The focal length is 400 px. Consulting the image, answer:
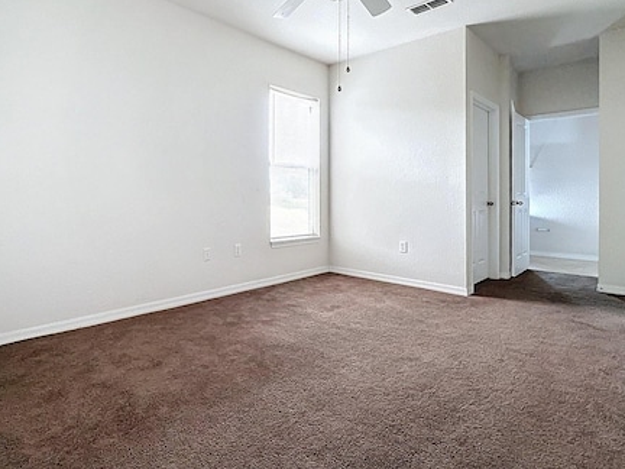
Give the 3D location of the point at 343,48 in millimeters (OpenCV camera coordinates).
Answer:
(338, -2135, 4450)

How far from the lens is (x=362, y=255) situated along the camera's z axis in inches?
195

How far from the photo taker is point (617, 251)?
14.8 feet

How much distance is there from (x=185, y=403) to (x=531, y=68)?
5.97m

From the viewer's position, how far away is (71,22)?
255cm

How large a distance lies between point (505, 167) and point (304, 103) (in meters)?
2.59

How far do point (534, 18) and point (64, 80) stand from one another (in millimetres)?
4168

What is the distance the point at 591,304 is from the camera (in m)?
4.12

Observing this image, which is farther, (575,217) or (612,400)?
(575,217)

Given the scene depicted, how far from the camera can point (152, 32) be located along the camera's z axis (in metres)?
3.06

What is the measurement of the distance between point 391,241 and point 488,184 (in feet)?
4.78

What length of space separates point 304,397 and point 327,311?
1480mm

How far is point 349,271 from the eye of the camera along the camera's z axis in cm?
507

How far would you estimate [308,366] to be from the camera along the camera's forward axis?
2407 mm

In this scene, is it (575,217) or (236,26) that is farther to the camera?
(575,217)

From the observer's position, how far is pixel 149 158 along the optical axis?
10.4 feet

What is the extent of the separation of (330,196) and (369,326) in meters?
2.31

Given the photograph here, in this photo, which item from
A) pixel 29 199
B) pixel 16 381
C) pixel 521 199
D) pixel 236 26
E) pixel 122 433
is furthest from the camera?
pixel 521 199

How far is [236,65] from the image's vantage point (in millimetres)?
3822

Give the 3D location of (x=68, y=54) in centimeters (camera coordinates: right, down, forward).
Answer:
(-176, -130, 256)

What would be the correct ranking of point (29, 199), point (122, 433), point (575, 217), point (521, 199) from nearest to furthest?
1. point (122, 433)
2. point (29, 199)
3. point (521, 199)
4. point (575, 217)

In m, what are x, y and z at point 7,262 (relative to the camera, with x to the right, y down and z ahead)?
(-1.98, 0.18, 2.40)

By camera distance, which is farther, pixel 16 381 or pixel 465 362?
pixel 465 362
